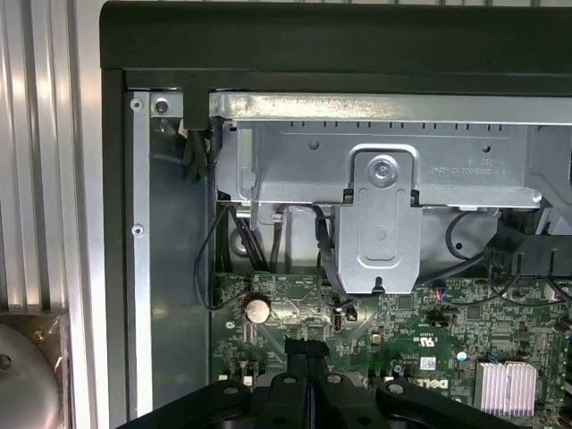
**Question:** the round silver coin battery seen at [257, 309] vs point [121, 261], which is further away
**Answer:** The round silver coin battery seen at [257, 309].

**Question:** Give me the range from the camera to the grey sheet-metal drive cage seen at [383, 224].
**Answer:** ~20.9 cm.

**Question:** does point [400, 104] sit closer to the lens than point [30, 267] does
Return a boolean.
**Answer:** True

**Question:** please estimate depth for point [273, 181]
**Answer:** ~20.9 cm.

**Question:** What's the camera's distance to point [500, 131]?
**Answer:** ~20.4 cm.

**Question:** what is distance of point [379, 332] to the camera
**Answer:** ~30.0 cm.

